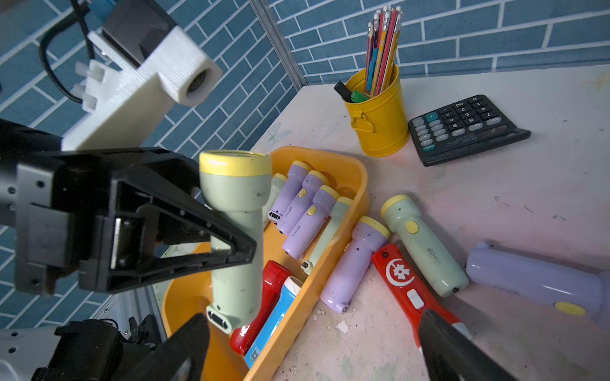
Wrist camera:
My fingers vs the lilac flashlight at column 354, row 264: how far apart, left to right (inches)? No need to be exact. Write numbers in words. Right by two inches.
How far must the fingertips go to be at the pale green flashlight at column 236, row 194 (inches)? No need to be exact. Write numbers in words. Three inches.
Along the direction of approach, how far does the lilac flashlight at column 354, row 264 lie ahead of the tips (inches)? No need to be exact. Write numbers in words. Six inches.
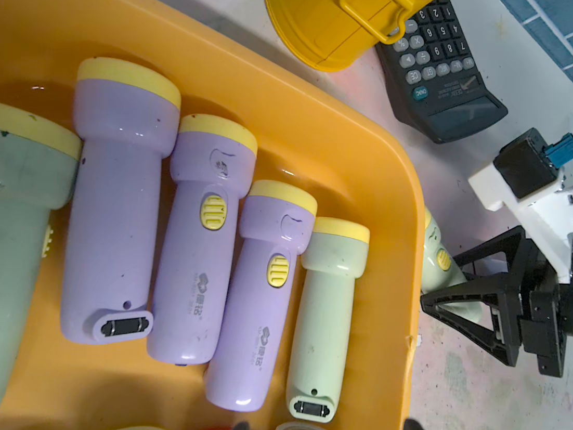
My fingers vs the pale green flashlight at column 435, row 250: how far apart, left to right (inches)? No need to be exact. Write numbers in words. Right by three inches.
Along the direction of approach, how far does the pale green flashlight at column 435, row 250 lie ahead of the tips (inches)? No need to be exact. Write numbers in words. Seven inches.
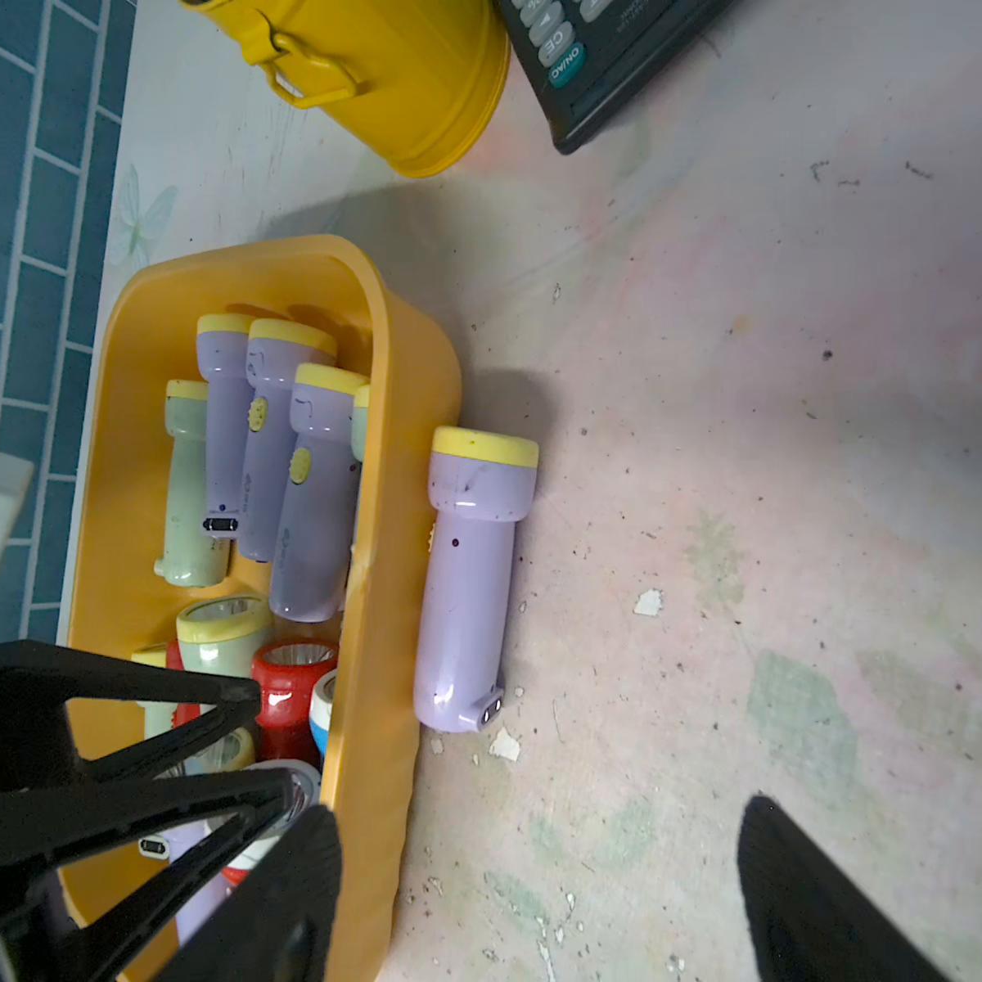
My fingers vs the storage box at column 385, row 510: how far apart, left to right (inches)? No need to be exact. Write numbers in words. Left by two inches.
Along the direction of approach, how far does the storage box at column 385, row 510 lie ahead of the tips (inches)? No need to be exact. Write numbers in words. Five inches.
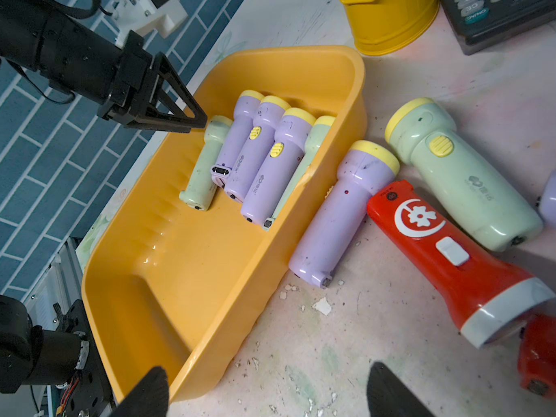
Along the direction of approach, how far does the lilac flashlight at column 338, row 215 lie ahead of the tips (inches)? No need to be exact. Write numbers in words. Six inches.
